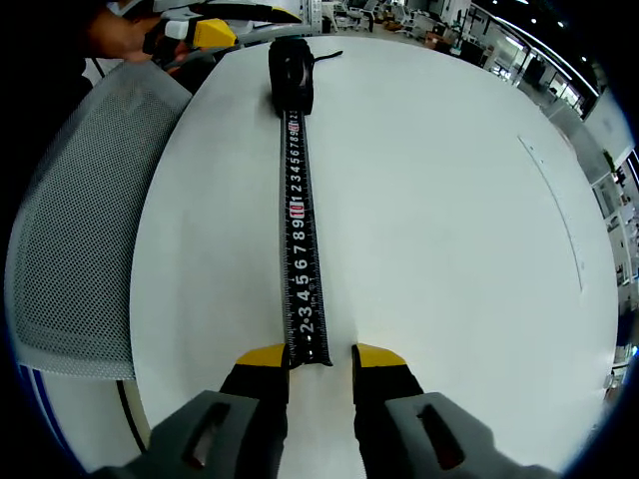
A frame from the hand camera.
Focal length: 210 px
Q: How far from the camera would you say pixel (250, 209) is in cm? Return JSON.
A: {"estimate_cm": 16.2}
Q: Which would the camera see as farther away: pixel (326, 214) or pixel (345, 322)? Return JSON.
A: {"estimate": "pixel (326, 214)"}
Q: Of pixel (453, 334) and pixel (452, 186), which has the smaller depth? Return JSON.
A: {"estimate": "pixel (453, 334)"}
Q: What's the spatial distance between pixel (229, 97) and pixel (203, 159) in cm? Return JSON.
A: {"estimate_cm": 13.6}
